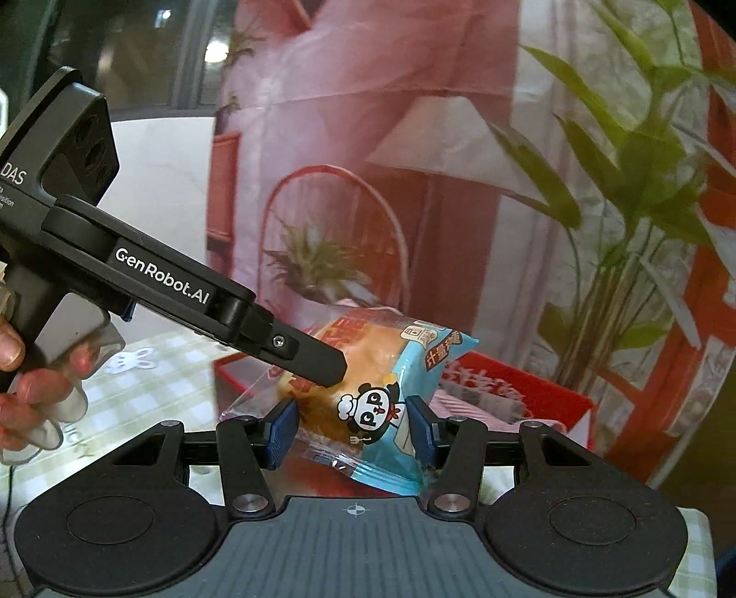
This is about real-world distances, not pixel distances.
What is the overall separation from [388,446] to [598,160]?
1.416ft

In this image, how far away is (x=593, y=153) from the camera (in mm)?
315

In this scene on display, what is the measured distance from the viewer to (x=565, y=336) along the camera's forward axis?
1.363 feet

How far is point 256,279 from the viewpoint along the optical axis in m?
0.820

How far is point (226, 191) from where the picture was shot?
855 mm

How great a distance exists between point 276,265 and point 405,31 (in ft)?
1.808

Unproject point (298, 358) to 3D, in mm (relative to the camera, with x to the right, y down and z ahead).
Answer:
(-19, 14, 121)

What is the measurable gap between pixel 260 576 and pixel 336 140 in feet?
2.091

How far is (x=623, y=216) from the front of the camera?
1.034 feet

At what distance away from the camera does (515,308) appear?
451 mm

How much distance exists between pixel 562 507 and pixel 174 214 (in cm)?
123.4

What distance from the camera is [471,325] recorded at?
497 millimetres

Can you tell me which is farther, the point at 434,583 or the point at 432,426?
the point at 432,426

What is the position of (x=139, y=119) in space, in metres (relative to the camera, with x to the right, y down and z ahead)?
(-0.734, -0.697, 0.868)

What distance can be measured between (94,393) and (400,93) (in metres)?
0.649

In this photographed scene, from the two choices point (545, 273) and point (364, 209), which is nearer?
point (545, 273)

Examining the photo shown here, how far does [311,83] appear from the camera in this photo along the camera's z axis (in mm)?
580

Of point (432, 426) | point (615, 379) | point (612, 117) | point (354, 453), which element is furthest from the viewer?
point (615, 379)

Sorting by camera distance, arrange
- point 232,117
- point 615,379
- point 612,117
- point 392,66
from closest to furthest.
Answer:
point 612,117 < point 615,379 < point 392,66 < point 232,117

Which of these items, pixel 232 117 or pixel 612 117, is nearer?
pixel 612 117

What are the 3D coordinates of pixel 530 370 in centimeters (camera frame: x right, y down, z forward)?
(26.9, 7.6, 46.3)

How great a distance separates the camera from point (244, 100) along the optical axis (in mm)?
740

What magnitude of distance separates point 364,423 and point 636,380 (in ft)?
1.455
